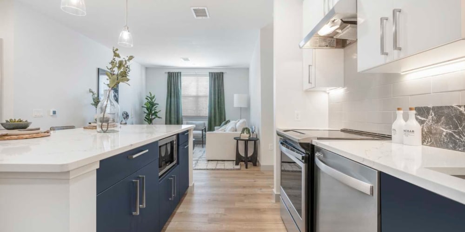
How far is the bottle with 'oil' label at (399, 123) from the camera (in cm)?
131.7
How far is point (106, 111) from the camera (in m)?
1.771
